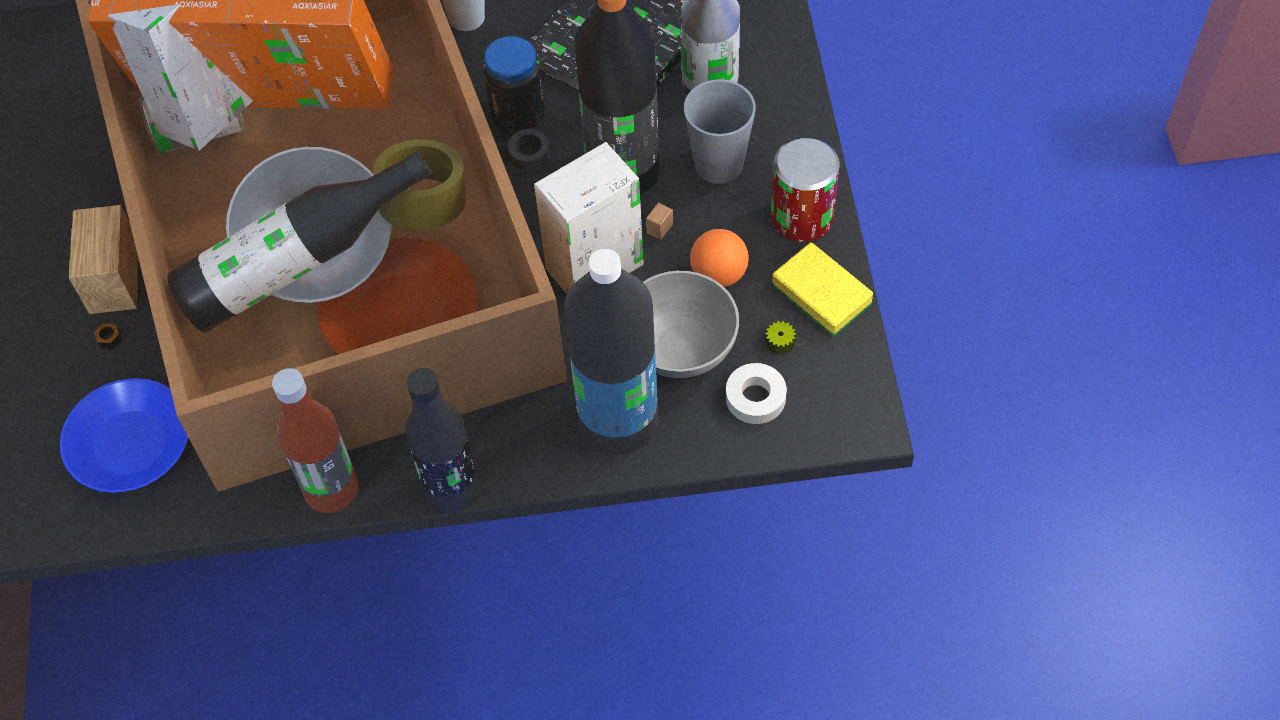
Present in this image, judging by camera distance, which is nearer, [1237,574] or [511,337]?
[511,337]

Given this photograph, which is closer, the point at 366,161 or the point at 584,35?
the point at 584,35

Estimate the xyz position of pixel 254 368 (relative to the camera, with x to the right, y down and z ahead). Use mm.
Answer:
(-435, 10, 1969)

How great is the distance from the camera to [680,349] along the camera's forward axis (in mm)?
1963

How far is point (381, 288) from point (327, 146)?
0.744 feet

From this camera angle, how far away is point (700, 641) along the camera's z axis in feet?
8.573

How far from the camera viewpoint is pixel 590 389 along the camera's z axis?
179.1 centimetres

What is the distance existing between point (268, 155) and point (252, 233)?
11.48 inches

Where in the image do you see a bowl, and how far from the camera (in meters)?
[691,323], 1.980 meters

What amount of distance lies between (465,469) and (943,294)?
1318 mm

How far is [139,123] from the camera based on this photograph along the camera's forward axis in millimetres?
2156

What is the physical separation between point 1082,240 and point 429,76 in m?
1.290

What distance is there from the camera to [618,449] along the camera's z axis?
1.891 m

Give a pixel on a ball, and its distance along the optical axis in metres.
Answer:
(720,256), 1.956 metres

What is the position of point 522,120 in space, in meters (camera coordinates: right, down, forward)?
(-0.142, -0.289, 2.106)

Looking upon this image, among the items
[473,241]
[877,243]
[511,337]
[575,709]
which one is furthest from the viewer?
[877,243]

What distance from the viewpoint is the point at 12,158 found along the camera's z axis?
2.138 metres

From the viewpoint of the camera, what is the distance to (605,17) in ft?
6.059

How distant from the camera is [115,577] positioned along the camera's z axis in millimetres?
2697
